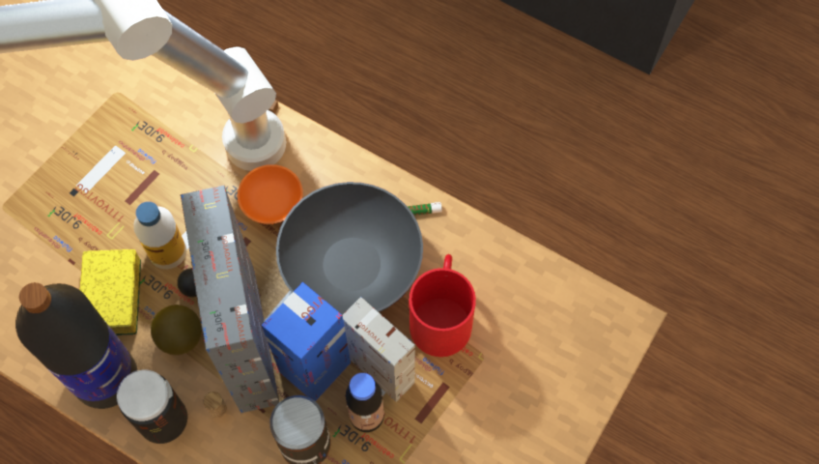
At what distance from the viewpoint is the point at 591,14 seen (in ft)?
8.547

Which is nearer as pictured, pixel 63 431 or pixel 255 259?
pixel 255 259

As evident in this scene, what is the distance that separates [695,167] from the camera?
2.585 m

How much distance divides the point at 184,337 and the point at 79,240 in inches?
9.52

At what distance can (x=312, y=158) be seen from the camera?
64.51 inches

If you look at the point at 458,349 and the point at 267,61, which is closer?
the point at 458,349

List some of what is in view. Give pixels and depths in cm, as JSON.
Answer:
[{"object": "box", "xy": [380, 349], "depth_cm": 135.2}, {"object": "battery", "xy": [426, 209], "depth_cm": 159.1}]

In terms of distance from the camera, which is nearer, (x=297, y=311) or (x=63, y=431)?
(x=297, y=311)

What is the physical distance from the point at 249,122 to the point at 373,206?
205mm

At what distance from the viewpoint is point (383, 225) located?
1577mm

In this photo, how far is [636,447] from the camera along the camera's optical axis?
2.329 meters

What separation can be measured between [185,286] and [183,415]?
17.7 cm

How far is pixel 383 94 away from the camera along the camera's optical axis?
2665 millimetres

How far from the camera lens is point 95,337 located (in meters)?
1.315

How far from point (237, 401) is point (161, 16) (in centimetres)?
49.8

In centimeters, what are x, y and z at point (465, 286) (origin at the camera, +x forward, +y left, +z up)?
(146.5, -7.2, -7.1)

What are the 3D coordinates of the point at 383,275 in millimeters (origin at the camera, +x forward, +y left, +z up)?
(1559, 35, -61)

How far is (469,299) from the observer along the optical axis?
1475mm
